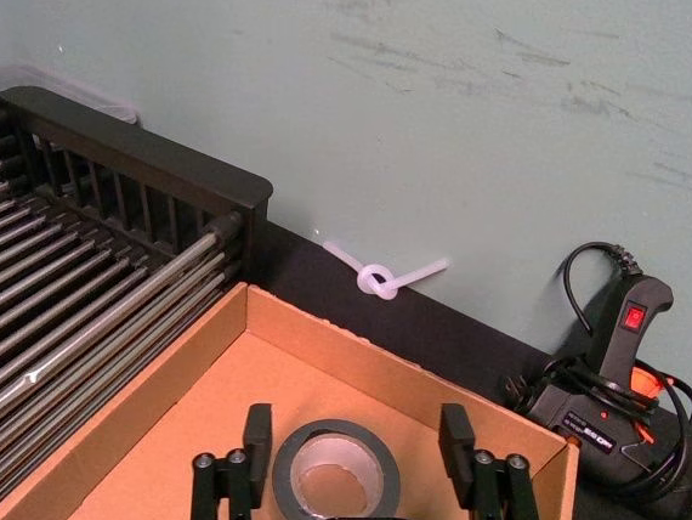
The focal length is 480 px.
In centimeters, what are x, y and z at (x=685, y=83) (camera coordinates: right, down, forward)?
(15.9, -8.3, 22.7)

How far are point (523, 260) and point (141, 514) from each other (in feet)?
0.86

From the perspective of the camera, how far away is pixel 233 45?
342mm

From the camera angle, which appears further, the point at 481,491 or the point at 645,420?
the point at 645,420

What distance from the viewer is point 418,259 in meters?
0.36

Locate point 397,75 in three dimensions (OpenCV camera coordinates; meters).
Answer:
(0.031, -0.112, 0.294)

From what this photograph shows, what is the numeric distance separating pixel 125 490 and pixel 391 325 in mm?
193

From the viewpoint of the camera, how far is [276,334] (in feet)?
0.99

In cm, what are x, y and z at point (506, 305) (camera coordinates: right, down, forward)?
(11.4, 3.2, 33.8)

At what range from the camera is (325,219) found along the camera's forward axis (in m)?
0.38

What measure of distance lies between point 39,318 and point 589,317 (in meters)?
0.34

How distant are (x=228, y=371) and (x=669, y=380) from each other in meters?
0.25

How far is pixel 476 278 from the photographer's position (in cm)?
33.9

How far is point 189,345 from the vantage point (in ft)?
0.85

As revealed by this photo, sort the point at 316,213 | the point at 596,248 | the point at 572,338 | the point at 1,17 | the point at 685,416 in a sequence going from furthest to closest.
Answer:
the point at 1,17 > the point at 316,213 > the point at 572,338 > the point at 596,248 > the point at 685,416

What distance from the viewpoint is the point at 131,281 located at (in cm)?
32.2

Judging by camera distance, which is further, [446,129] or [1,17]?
[1,17]

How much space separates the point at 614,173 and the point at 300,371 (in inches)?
8.37

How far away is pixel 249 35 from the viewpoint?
33.2cm

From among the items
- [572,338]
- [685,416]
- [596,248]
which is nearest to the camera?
[685,416]

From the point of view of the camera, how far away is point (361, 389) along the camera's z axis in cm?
29.0

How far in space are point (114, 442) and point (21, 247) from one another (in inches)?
7.21

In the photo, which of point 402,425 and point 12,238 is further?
point 12,238
